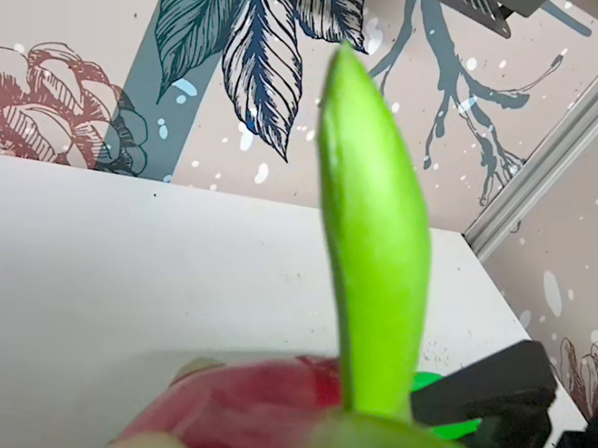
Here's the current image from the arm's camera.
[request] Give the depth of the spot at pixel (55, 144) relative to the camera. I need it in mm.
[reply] Its depth is about 607 millimeters.
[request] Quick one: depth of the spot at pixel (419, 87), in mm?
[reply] It's 756 millimeters away.
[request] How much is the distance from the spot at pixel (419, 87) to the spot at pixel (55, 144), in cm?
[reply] Somewhere around 44.2 centimeters.
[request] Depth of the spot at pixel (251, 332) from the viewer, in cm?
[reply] The depth is 58.5 centimeters.
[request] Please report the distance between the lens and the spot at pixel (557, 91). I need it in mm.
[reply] Approximately 848 millimeters.
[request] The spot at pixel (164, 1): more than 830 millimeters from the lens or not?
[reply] no
